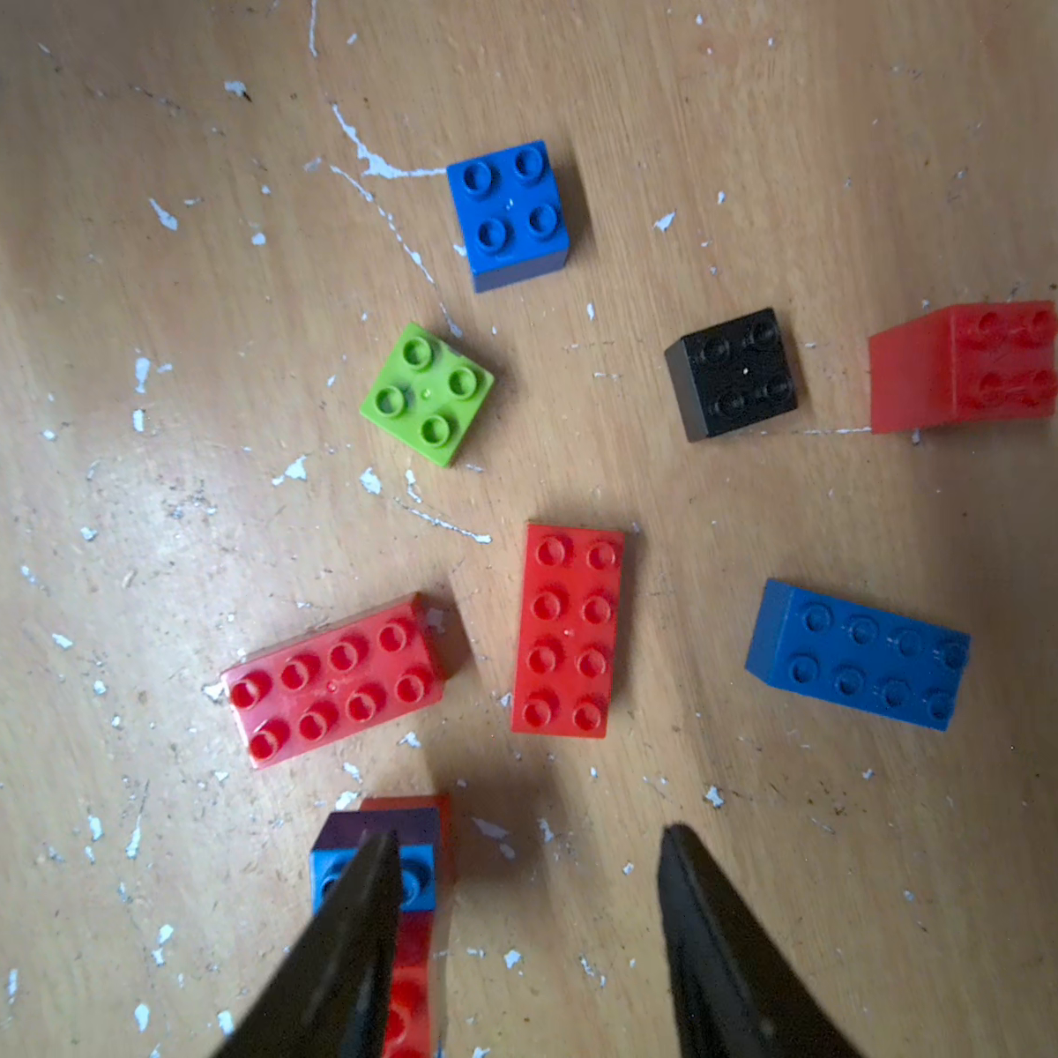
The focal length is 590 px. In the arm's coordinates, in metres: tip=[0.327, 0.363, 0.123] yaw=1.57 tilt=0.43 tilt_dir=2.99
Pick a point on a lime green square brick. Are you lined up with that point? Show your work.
Lime green square brick: at (429, 391)
Spot straight below the gripper: (494, 668)
Error right in the picture: about -0.021 m
Error up in the picture: about 0.086 m
Picture right, in the arm's axes = (cos(yaw), sin(yaw)) = (cos(1.57), sin(1.57)) = (0.001, 1.000)
Picture up, in the arm's axes = (-sin(yaw), cos(yaw)) = (-1.000, 0.001)
Move = error right * picture right + error up * picture up = -0.021 * (0.001, 1.000) + 0.086 * (-1.000, 0.001) = (-0.086, -0.021) m
Target = tip + move = (0.327, 0.363) + (-0.086, -0.021) = (0.241, 0.342) m
Distance to move = sqrt((-0.086)^2 + (-0.021)^2) = 0.089 m
Lined up (within 0.02 m)? 0.089 >= 0.02, so no
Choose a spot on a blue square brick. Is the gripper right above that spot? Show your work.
Blue square brick: at (418, 868)
Spot straight below the gripper: (494, 668)
Error right in the picture: about -0.021 m
Error up in the picture: about -0.034 m
Picture right, in the arm's axes = (cos(yaw), sin(yaw)) = (cos(1.57), sin(1.57)) = (0.001, 1.000)
Picture up, in the arm's axes = (-sin(yaw), cos(yaw)) = (-1.000, 0.001)
Move = error right * picture right + error up * picture up = -0.021 * (0.001, 1.000) + (-0.034) * (-1.000, 0.001) = (0.034, -0.021) m
Target = tip + move = (0.327, 0.363) + (0.034, -0.021) = (0.361, 0.342) m
Distance to move = sqrt(0.034^2 + (-0.021)^2) = 0.040 m
Lined up (within 0.02 m)? 0.040 >= 0.02, so no
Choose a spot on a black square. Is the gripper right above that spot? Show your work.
Black square: at (729, 368)
Spot straight below the gripper: (494, 668)
Error right in the picture: about 0.072 m
Error up in the picture: about 0.093 m
Picture right, in the arm's axes = (cos(yaw), sin(yaw)) = (cos(1.57), sin(1.57)) = (0.001, 1.000)
Picture up, in the arm's axes = (-sin(yaw), cos(yaw)) = (-1.000, 0.001)
Move = error right * picture right + error up * picture up = 0.072 * (0.001, 1.000) + 0.093 * (-1.000, 0.001) = (-0.093, 0.072) m
Target = tip + move = (0.327, 0.363) + (-0.093, 0.072) = (0.234, 0.435) m
Distance to move = sqrt((-0.093)^2 + 0.072^2) = 0.118 m
Lined up (within 0.02 m)? 0.118 >= 0.02, so no
